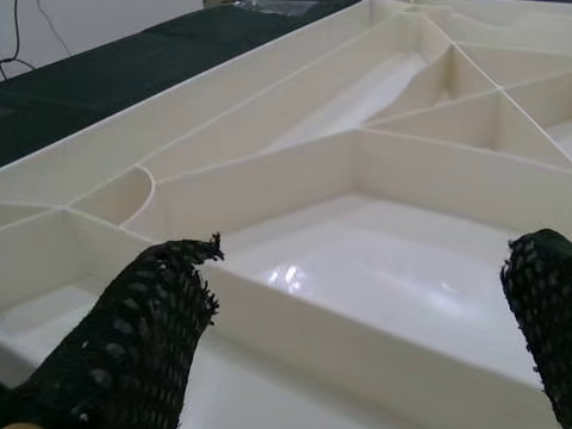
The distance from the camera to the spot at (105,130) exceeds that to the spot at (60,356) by 15.8 centimeters.
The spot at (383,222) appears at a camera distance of 20.5 centimeters.
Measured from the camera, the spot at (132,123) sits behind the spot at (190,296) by 13.9 centimeters.
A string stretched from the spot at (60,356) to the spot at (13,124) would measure 33.9 centimeters.
